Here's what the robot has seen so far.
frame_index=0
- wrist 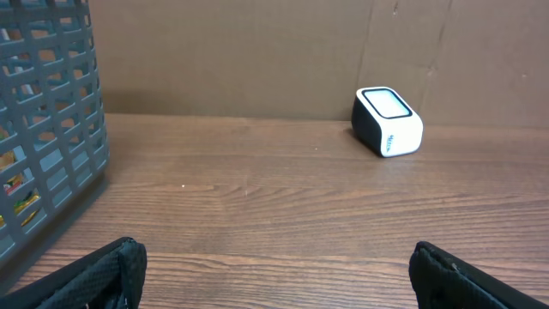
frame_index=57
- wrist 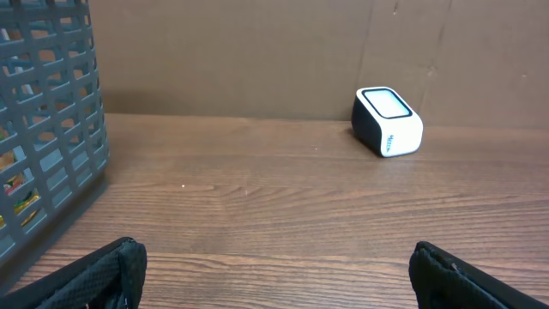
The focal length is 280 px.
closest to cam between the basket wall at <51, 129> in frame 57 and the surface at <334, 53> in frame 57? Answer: The basket wall at <51, 129> in frame 57.
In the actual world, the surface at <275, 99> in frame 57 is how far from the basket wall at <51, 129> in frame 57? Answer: 0.425m.
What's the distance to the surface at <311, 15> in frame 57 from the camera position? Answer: 0.530m.
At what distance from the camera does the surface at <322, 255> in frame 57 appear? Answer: 0.303m.
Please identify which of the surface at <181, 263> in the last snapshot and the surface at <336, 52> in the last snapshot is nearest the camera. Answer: The surface at <181, 263> in the last snapshot.
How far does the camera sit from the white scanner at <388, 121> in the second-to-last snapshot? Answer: 0.468m.
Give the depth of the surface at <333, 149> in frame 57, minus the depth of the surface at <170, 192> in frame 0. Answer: 0.121m.
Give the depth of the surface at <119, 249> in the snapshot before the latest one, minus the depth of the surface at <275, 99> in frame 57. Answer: -0.534m.
